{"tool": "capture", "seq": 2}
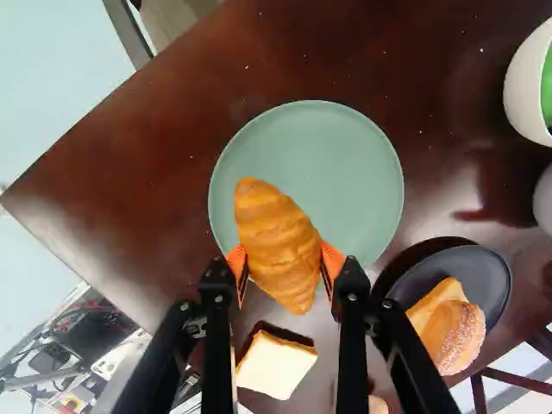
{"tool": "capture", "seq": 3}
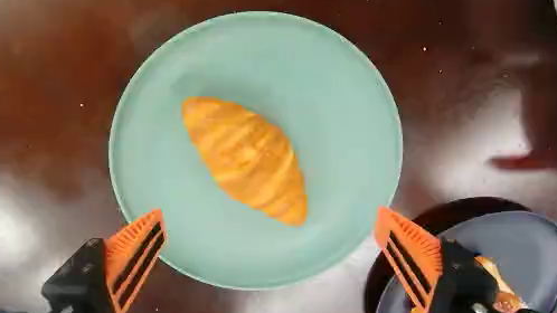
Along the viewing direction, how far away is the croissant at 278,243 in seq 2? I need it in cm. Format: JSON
{"result_cm": 15.2}
